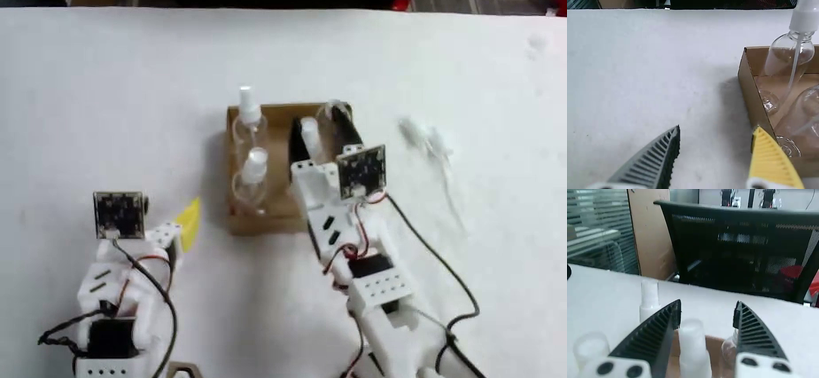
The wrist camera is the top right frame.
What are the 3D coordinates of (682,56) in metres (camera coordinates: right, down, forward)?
(-0.021, -0.075, 0.341)

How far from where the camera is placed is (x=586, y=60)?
0.338 m

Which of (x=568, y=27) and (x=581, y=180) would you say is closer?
(x=581, y=180)

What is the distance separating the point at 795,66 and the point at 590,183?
0.854ft

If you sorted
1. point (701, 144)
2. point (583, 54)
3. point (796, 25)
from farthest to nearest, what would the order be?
point (583, 54) > point (701, 144) > point (796, 25)

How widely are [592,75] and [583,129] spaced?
109 mm

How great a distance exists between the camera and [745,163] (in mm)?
214

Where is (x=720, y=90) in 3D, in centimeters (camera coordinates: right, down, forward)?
(4.3, -0.7, 28.5)

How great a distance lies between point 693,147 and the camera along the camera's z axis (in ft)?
0.745

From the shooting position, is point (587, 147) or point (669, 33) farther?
point (669, 33)

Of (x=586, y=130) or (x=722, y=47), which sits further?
(x=722, y=47)

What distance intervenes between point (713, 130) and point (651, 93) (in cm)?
11.6

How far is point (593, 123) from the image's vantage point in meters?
0.253

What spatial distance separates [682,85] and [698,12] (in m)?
0.244

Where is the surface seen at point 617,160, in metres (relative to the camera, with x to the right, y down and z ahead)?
(-0.093, 0.080, 0.220)

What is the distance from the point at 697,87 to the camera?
291 millimetres

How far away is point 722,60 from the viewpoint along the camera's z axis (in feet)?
1.086

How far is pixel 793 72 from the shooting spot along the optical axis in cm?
19.4

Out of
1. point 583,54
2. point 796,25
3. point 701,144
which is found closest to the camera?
point 796,25

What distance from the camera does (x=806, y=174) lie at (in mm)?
195

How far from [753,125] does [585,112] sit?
0.792 ft

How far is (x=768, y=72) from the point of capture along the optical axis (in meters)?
0.212

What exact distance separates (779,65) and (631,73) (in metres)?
0.235
